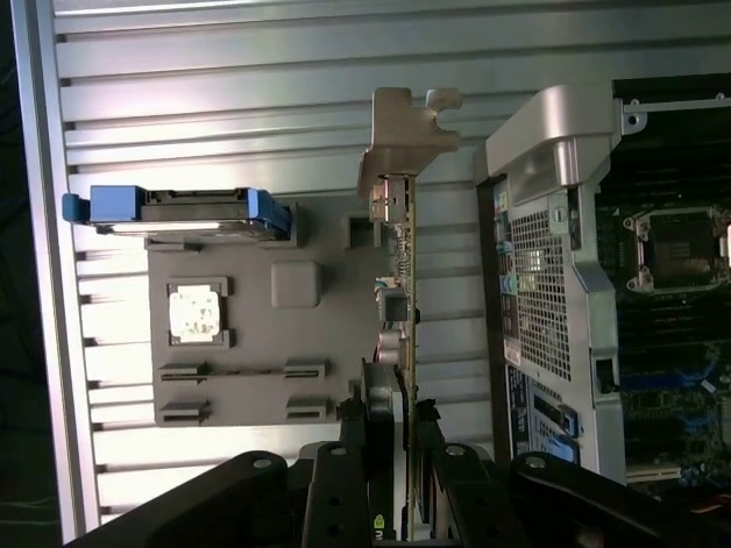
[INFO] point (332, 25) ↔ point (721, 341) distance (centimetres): 46
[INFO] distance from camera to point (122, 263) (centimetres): 42
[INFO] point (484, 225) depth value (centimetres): 40
